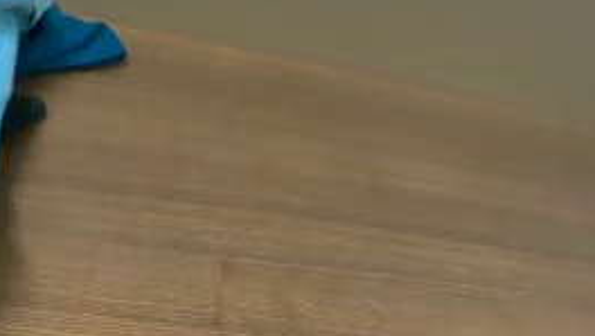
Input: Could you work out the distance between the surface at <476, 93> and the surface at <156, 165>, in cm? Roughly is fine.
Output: 36
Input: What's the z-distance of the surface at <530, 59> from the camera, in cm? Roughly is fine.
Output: 68
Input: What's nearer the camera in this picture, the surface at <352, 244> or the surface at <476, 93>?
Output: surface at <352, 244>
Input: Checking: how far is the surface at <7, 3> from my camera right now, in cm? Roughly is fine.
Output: 43
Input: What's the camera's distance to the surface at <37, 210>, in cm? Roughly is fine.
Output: 38
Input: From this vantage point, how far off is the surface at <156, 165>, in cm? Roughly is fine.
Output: 44
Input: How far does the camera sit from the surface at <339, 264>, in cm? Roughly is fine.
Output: 42
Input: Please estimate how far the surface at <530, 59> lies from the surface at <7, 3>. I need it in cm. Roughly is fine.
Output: 47
